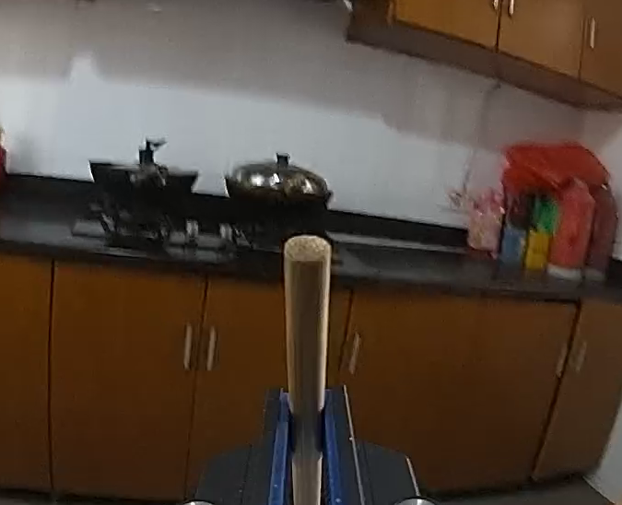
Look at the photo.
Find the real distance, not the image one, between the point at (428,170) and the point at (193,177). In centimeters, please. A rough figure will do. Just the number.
92
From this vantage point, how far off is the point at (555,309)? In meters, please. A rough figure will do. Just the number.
1.65
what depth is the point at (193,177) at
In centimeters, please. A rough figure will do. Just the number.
153
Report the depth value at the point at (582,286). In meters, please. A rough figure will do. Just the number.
1.77
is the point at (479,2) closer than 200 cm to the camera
yes
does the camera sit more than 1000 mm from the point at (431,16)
yes
